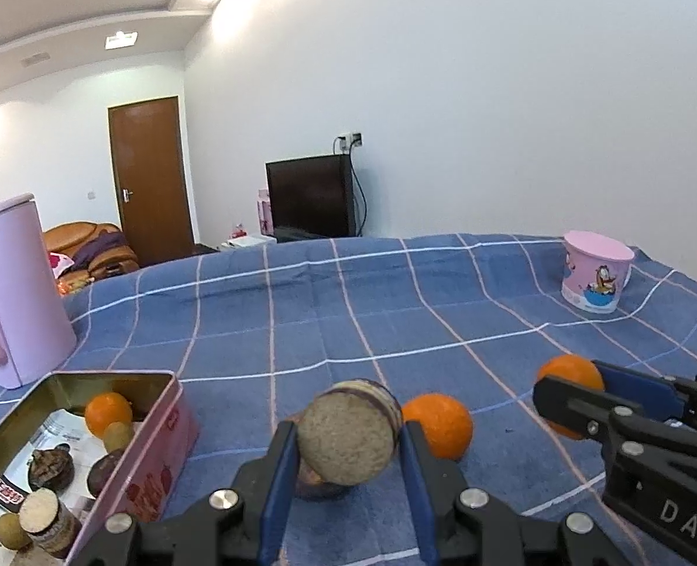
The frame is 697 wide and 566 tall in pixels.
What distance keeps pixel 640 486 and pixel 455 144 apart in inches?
55.37

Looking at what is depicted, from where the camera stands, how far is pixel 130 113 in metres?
3.308

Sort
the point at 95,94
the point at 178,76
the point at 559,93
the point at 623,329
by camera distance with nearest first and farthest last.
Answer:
1. the point at 623,329
2. the point at 559,93
3. the point at 95,94
4. the point at 178,76

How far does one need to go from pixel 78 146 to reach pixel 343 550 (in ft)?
14.736

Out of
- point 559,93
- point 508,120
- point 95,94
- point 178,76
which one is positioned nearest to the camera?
point 559,93

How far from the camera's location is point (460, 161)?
4.231 ft

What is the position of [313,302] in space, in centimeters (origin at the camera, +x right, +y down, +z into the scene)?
(-4.1, 2.2, 41.3)

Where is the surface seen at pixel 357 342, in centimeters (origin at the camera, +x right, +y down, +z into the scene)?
(0.8, 5.7, 33.5)

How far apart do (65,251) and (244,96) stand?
7.396 feet

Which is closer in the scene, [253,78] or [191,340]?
[191,340]

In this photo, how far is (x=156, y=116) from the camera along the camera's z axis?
11.603 feet

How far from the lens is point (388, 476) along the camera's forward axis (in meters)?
0.181

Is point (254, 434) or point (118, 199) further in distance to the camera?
point (118, 199)

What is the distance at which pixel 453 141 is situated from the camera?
50.73 inches

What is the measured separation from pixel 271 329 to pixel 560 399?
0.302m

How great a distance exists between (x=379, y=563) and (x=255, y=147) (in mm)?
2786

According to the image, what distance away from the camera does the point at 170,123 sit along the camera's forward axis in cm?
366.3

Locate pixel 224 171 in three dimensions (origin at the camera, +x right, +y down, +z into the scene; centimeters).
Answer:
(-114.9, -108.0, 312.7)

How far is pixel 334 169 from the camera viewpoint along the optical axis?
167.5cm

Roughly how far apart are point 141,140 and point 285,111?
8.214 feet

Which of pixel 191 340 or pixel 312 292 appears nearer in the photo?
pixel 191 340

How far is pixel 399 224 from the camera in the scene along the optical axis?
5.385 feet

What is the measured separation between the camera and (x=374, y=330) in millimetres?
357
